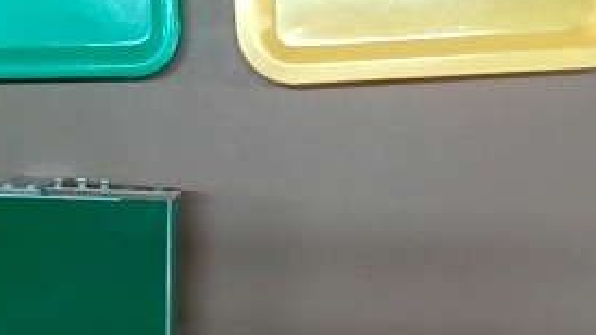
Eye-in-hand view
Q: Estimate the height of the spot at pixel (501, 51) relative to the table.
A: 1.7 cm
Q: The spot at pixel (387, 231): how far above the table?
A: 0.0 cm
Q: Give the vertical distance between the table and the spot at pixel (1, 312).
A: 6.8 cm
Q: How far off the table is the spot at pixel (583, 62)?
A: 2.1 cm
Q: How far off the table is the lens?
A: 57.4 cm
